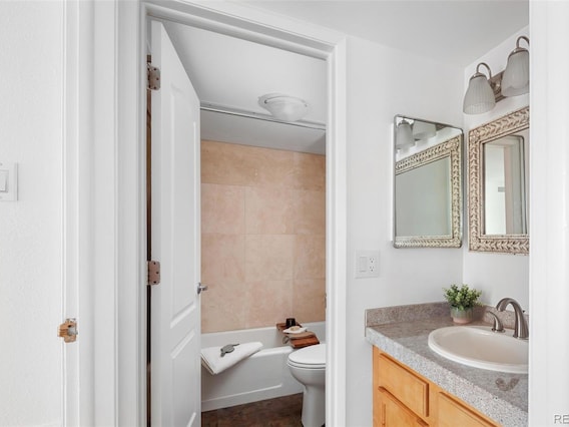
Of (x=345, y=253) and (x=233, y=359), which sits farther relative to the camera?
(x=233, y=359)

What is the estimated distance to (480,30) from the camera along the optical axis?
4.18 ft

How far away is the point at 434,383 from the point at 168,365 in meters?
1.00

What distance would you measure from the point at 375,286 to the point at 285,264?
1795 millimetres

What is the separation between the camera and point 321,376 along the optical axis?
1.99m

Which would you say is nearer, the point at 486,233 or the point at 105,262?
the point at 105,262

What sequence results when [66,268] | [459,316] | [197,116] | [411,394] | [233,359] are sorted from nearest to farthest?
[66,268] < [411,394] < [459,316] < [197,116] < [233,359]

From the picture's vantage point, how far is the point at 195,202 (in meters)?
1.69

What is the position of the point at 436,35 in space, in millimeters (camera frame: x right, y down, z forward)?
(656, -767, 1310)

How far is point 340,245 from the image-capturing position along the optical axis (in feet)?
4.18

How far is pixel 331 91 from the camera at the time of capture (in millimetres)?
1316

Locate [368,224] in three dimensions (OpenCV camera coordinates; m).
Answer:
(0.37, 0.05, 1.35)

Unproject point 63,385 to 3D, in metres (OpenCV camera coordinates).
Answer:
(-0.64, 0.50, 0.93)

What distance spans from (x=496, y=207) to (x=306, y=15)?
1.16 meters

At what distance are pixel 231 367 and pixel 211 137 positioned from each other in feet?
6.27

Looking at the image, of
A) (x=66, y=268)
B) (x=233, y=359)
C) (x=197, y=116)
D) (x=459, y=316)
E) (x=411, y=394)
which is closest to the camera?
(x=66, y=268)

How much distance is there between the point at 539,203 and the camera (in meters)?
0.45

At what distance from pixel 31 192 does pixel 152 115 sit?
0.49 metres

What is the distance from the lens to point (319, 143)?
2.92 metres

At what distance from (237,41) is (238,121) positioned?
3.12ft

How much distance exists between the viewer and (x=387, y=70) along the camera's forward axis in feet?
4.58

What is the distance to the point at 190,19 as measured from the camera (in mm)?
1144

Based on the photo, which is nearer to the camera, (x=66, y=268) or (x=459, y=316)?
(x=66, y=268)
